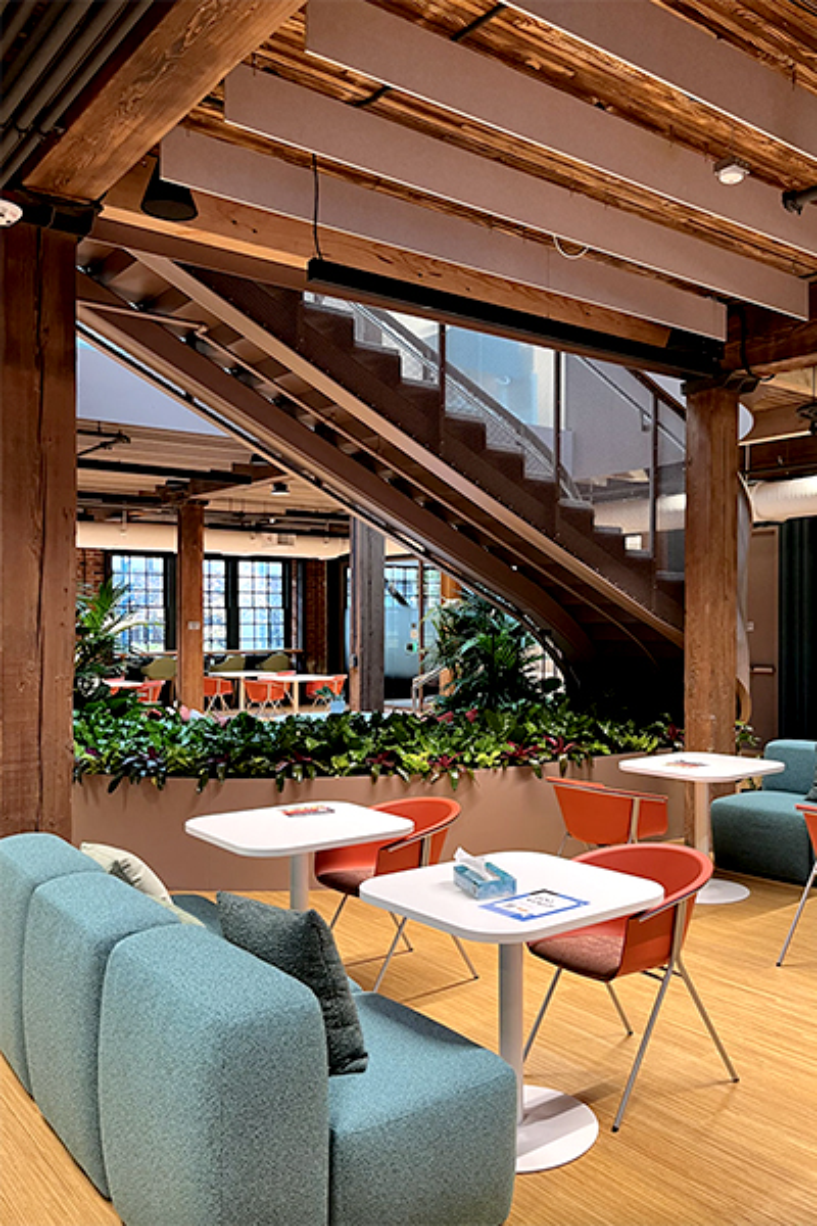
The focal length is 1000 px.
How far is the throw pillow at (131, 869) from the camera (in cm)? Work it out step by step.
Edges: (80, 844), (171, 897)
Real size ≈ 35.8 cm
Apparent size = sqrt((171 - 80)^2 + (897 - 844)^2) = 105 px
Distance from the camera = focal length * real size / apparent size = 1000 * 35.8 / 105 = 341.0 cm
